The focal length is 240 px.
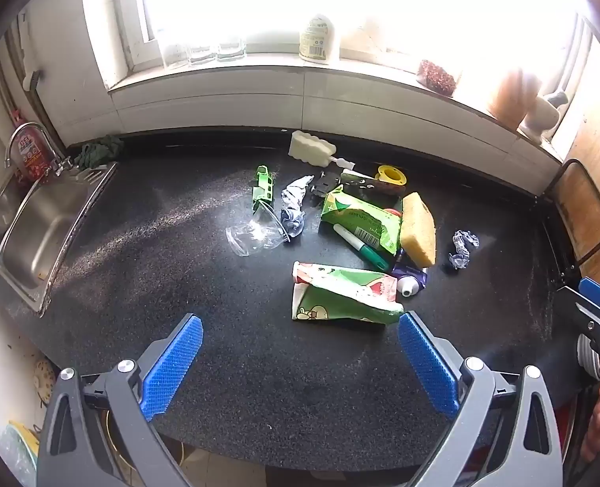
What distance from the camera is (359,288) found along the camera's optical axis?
0.898ft

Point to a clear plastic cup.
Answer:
(257, 236)

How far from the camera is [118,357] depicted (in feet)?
0.775

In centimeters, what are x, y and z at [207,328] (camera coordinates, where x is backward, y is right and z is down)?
(-27.4, -11.6, 10.6)

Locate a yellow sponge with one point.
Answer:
(417,229)

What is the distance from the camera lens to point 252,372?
0.821ft

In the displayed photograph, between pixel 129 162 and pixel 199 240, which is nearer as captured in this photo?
pixel 199 240

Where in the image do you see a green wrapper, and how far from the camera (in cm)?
(359,219), 32.5 cm

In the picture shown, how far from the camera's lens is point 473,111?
1.012 ft

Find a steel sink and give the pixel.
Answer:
[46,235]

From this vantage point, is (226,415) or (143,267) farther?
(143,267)

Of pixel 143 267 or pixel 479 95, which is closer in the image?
pixel 143 267

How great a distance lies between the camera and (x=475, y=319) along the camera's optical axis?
286 millimetres

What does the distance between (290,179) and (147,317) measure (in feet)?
1.043

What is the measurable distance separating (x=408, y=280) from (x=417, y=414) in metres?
0.180

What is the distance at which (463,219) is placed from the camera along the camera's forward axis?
0.388 meters

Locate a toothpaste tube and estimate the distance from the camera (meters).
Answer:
(411,282), 0.289 meters

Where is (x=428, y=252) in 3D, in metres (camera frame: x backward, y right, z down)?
(-0.286, 0.168, 0.011)

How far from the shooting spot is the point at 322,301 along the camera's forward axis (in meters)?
0.274

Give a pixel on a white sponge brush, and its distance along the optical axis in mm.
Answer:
(312, 146), 397 mm

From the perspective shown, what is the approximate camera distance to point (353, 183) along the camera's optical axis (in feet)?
1.284

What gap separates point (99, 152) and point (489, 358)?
895 millimetres

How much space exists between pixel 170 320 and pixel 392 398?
0.979 feet
